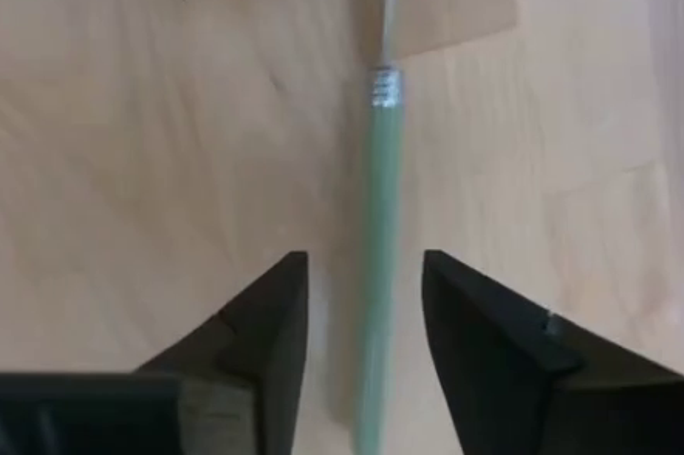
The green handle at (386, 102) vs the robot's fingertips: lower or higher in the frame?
higher
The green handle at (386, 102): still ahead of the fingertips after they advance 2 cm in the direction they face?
yes
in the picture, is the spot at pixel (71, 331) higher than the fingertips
no
